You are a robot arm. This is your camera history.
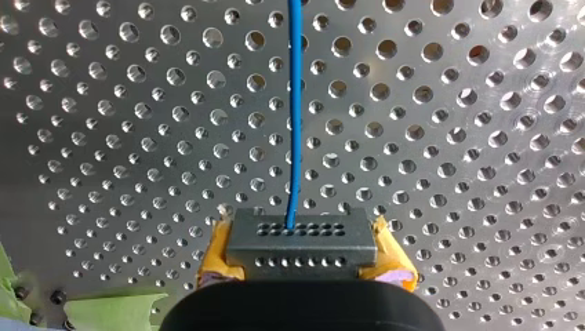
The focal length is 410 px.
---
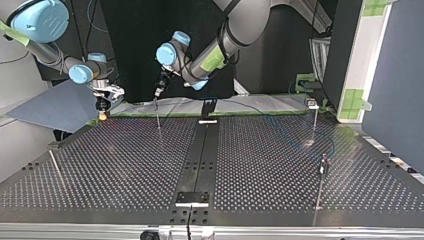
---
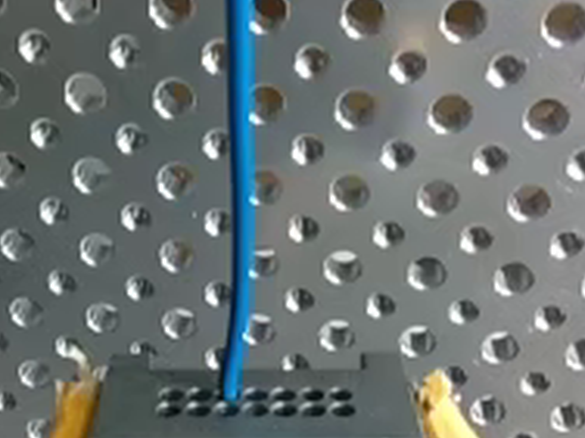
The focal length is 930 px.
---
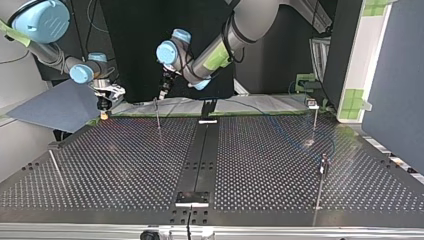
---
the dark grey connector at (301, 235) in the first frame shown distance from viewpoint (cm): 11.3
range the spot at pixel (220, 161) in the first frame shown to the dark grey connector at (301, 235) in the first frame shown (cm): 12.7
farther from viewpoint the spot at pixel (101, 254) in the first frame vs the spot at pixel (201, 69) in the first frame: spot at pixel (101, 254) in the first frame
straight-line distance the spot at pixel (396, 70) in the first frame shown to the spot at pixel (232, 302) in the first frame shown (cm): 14.5
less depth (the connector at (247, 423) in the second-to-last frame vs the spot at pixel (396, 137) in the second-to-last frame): connector at (247, 423) in the second-to-last frame
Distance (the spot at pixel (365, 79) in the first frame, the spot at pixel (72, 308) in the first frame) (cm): 27.2
